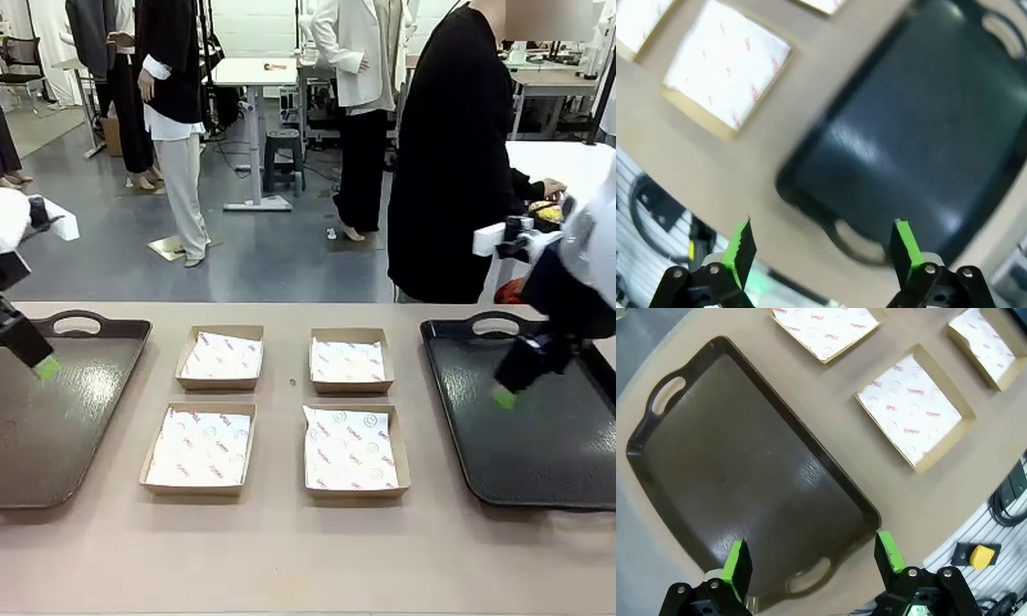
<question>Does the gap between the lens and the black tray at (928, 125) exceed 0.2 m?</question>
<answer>Yep.</answer>
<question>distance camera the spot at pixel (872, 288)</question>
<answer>0.339 m.</answer>
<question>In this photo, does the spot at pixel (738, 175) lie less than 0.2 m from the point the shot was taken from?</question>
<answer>Nope.</answer>
